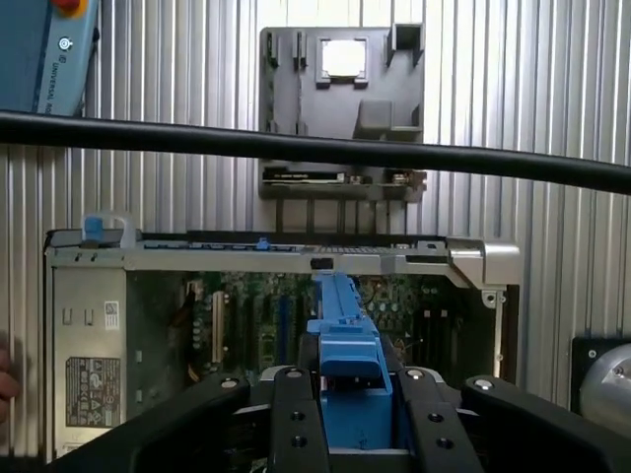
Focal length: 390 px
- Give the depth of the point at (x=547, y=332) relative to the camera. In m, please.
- ~0.496m
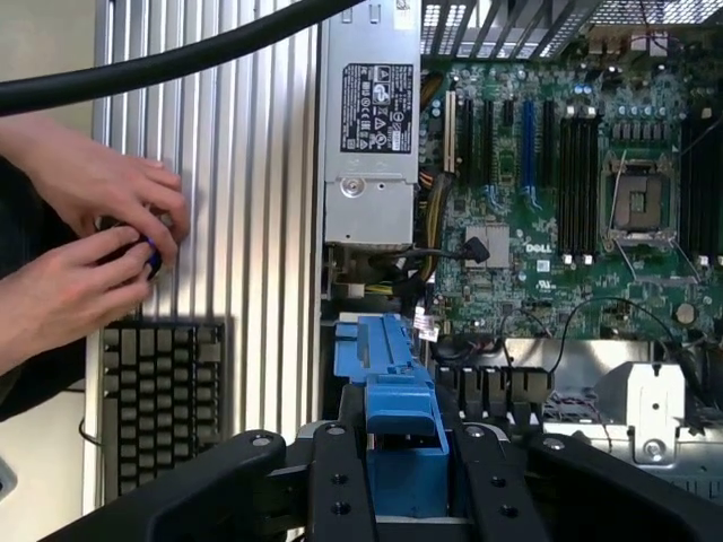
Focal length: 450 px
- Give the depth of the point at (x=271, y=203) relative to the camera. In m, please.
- ~0.486m
